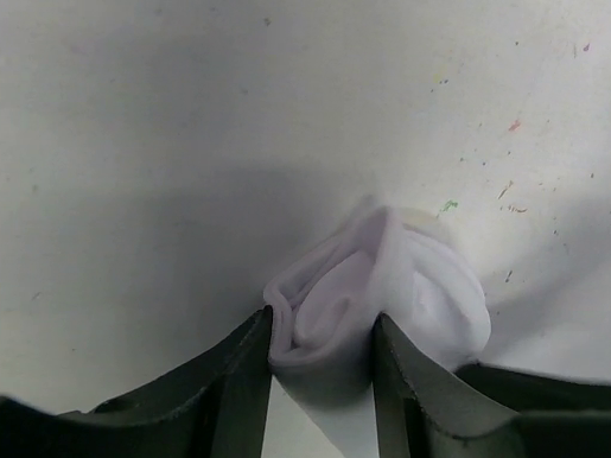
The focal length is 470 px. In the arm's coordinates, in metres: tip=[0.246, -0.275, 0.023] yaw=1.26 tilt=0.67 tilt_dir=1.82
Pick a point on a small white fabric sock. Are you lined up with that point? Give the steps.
Small white fabric sock: at (381, 266)
Going straight down, the gripper lands at: (322, 321)
Gap right in the image: about 0.017 m
Gap up in the image: about 0.019 m
Image right, in the arm's axes = (cos(yaw), sin(yaw)) = (cos(1.26), sin(1.26)) = (0.306, 0.952)
Image up, in the arm's axes = (-sin(yaw), cos(yaw)) = (-0.952, 0.306)
Move = gap right * image right + gap up * image up = 0.017 * (0.306, 0.952) + 0.019 * (-0.952, 0.306) = (-0.013, 0.022) m
New position = tip + move = (0.246, -0.275) + (-0.013, 0.022) = (0.233, -0.253) m
Distance to move = sqrt((-0.013)^2 + 0.022^2) = 0.026 m
Lined up (within 0.02 m)? 0.026 >= 0.02, so no
